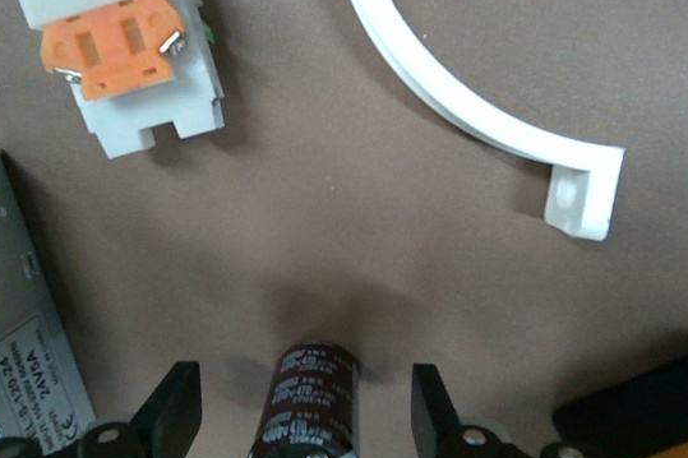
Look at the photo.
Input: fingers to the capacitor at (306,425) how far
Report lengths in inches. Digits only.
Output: 1.7
